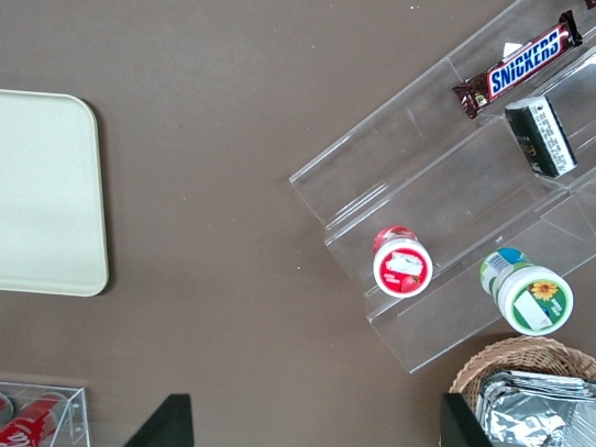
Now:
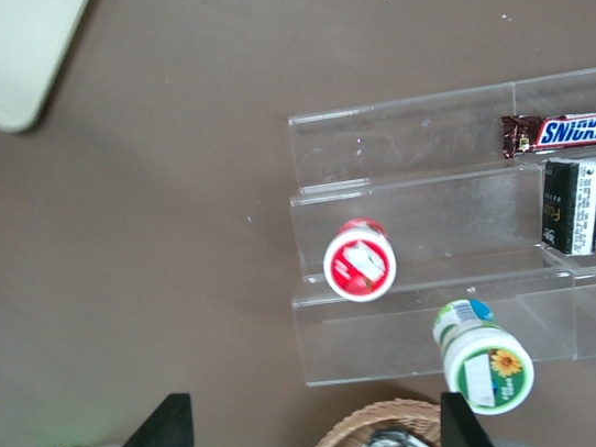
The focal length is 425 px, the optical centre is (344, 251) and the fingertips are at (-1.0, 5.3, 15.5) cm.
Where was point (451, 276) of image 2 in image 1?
[476, 238]
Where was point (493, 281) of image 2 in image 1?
[511, 226]
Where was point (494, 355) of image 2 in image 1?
[533, 288]
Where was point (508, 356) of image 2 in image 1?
[543, 284]
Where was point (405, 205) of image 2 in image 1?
[412, 201]
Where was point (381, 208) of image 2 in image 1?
[395, 212]
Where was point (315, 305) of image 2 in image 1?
[384, 312]
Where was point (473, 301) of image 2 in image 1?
[502, 250]
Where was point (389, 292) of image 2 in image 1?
[435, 276]
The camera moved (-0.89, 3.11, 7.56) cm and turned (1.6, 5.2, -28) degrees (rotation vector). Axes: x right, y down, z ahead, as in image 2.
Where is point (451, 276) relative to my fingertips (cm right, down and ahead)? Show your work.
In image 1: (476, 238)
Lens distortion: small
Corrected for the turn = (476, 238) rotated by (-1.6, -5.2, 28) degrees = (424, 303)
Parallax in x = 424 - 451 = -27 px
Pixels from centre = 424 - 344 = 80 px
Depth = (focal length * move right - pixels from centre * move ahead) / parallax = (425 * (-0.89) - 80 * 7.56) / (-27) = (-378.25 - 604.8) / (-27) = -983.05 / (-27) = 36.4 cm
Right of the camera = (x - centre x) * depth / focal length = (451 - 344) * 36.4 / 425 = 9.2 cm
Down from the camera = (y - centre y) * depth / focal length = (276 - 251) * 36.4 / 425 = 2.1 cm
Offset = (right, down, depth) - fingertips = (9.2, 2.1, 36.4) - (-1.0, 5.3, 15.5) = (10.2, -3.2, 20.9) cm
Between the fingers? no
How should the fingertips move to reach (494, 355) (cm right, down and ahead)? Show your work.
In image 1: (533, 288)
Lens distortion: small
Corrected for the turn = (533, 288) rotated by (-1.6, -5.2, 28) degrees = (450, 371)
Parallax in x = 450 - 494 = -44 px
Pixels from centre = 450 - 344 = 106 px
Depth = (focal length * move right - pixels from centre * move ahead) / parallax = (425 * (-0.89) - 106 * 7.56) / (-44) = (-378.25 - 801.36) / (-44) = -1179.61 / (-44) = 26.8 cm
Right of the camera = (x - centre x) * depth / focal length = (494 - 344) * 26.8 / 425 = 9.5 cm
Down from the camera = (y - centre y) * depth / focal length = (355 - 251) * 26.8 / 425 = 6.6 cm
Offset = (right, down, depth) - fingertips = (9.5, 6.6, 26.8) - (-1.0, 5.3, 15.5) = (10.5, 1.3, 11.3) cm
Between the fingers? no
